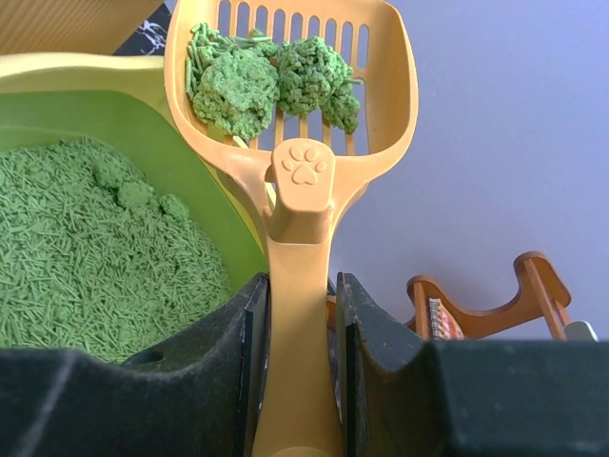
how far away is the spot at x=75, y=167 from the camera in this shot 393 mm.
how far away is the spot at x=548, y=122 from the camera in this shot 533 mm.
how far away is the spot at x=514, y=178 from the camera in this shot 562 mm.
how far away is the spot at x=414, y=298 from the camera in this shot 540 mm.
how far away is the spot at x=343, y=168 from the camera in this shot 148 mm.
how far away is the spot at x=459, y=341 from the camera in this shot 34 mm.
